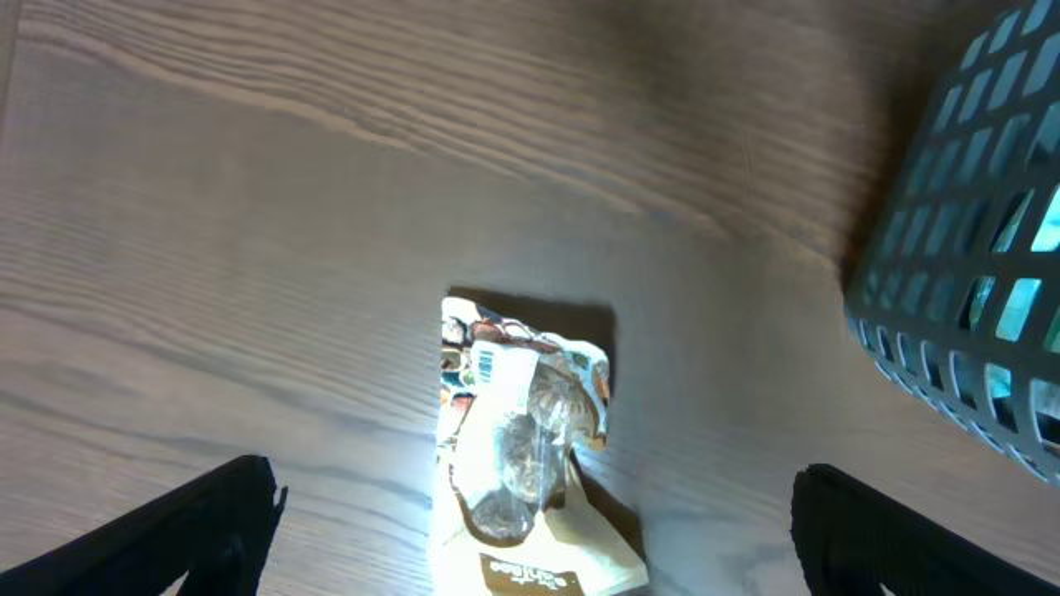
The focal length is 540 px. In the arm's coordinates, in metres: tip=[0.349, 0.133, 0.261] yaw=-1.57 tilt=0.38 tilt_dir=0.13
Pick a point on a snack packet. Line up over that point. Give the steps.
Snack packet: pixel (524, 540)
Where the gripper would land: (552, 317)
Error right in the picture ≈ -0.015 m
Error up in the picture ≈ -0.139 m
Picture right, in the arm's axes = (cos(yaw), sin(yaw)) = (cos(-1.57), sin(-1.57)) = (0.001, -1.000)
Picture up, in the arm's axes = (-sin(yaw), cos(yaw)) = (1.000, 0.001)
Move = error right × picture right + error up × picture up = -0.015 × (0.001, -1.000) + (-0.139) × (1.000, 0.001) = (-0.139, 0.015) m
Target = tip + move = (0.349, 0.133) + (-0.139, 0.015) = (0.210, 0.148) m
Length of the move = √((-0.139)² + 0.015²) = 0.140 m
Lined up before moving (within 0.02 m)? 0.140 ≥ 0.02, so no
